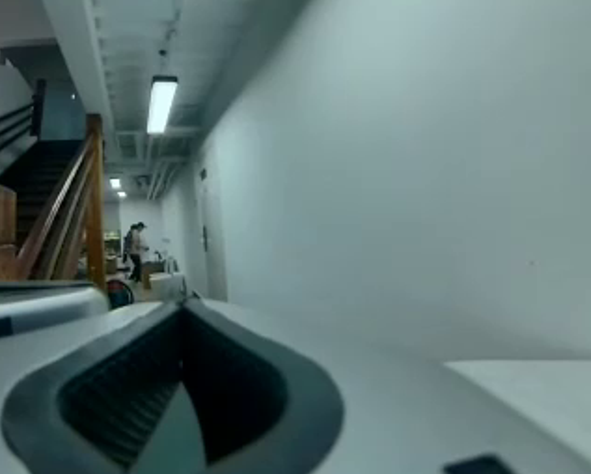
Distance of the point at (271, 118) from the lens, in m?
Roughly 1.64 metres.
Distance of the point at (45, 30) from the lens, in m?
Roughly 2.63 metres.
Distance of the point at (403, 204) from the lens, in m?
Roughly 1.00 metres.
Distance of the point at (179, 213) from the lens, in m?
Roughly 4.38 metres.
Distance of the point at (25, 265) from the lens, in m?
Roughly 0.68 metres.
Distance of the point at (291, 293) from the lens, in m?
Roughly 1.75 metres.
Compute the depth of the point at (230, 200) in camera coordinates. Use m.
Roughly 2.47 metres.
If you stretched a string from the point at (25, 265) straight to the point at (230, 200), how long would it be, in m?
Roughly 1.88 metres.
